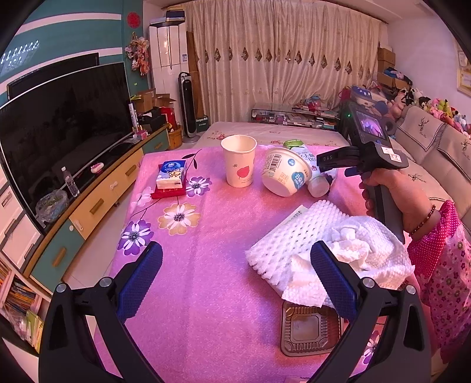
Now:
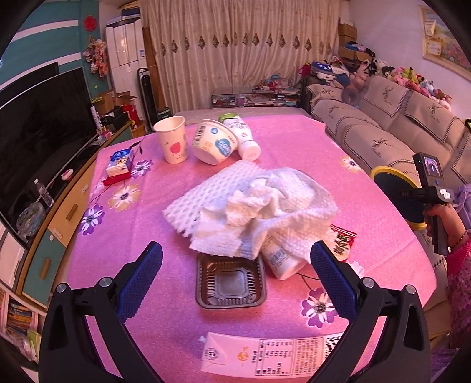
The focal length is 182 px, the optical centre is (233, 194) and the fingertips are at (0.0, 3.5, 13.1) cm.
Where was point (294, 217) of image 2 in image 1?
[383, 273]
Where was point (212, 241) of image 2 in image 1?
[305, 291]
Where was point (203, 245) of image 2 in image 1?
[295, 296]
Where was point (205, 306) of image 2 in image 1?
[289, 355]
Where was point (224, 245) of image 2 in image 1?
[315, 296]
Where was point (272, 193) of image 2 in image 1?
[366, 248]
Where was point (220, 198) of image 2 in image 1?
[310, 244]
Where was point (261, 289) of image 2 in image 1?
[338, 336]
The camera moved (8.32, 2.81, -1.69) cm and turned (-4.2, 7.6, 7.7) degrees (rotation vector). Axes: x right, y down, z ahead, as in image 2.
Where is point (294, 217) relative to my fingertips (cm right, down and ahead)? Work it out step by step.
Match in image 1: (383, 273)
Lens distortion: too large to triangulate
Depth ≈ 16.4 cm
Right of the camera ≈ 5.7 cm
Down from the camera ≈ 2.2 cm
From the fingertips = (right, down, depth) - fingertips = (5.7, 2.2, 16.4) - (0.0, 3.5, 13.1) = (5.7, -1.3, 3.3) cm
Between the fingers? no
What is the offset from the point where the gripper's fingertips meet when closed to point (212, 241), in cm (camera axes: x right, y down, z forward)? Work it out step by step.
Match in image 1: (305, 291)
Lens distortion: too large to triangulate
Depth ≈ 18.4 cm
Right of the camera ≈ -2.2 cm
Down from the camera ≈ 4.9 cm
From the fingertips = (right, down, depth) - fingertips = (-2.2, 4.9, 18.4) - (0.0, 3.5, 13.1) = (-2.2, 1.4, 5.3) cm
Between the fingers? no
